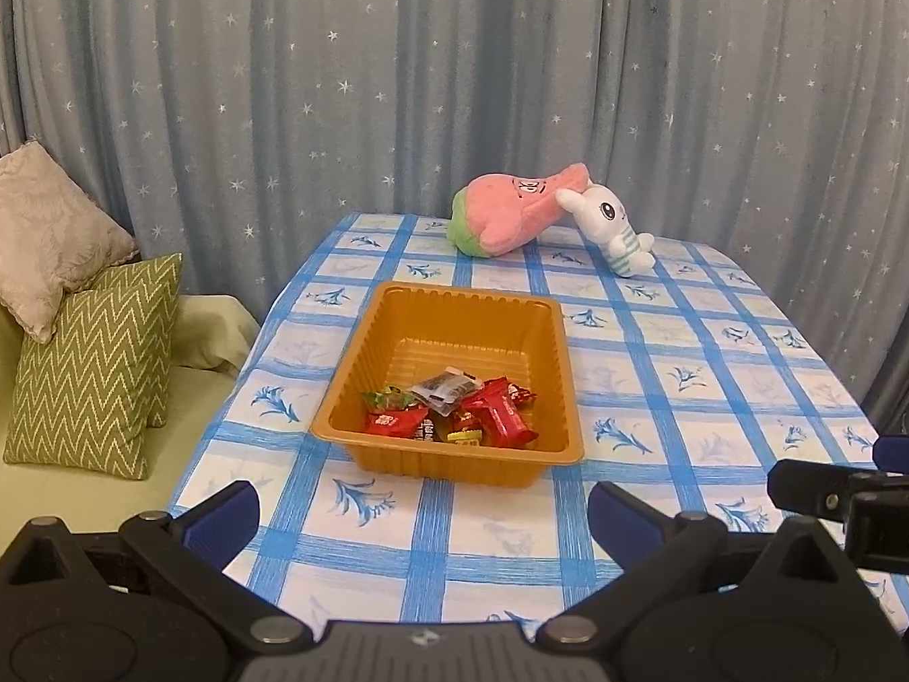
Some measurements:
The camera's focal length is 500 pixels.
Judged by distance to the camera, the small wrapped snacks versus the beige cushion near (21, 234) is closer.
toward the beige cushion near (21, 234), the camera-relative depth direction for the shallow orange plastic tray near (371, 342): farther
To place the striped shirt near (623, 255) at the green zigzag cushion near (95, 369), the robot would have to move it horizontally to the left in the image.
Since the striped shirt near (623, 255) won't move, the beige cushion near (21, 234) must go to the right in the image to meet it.
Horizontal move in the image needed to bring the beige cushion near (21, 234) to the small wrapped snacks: right.
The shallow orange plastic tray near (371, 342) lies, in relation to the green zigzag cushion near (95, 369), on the right side of it in the image.
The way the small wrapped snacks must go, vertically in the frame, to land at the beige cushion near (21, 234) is up.
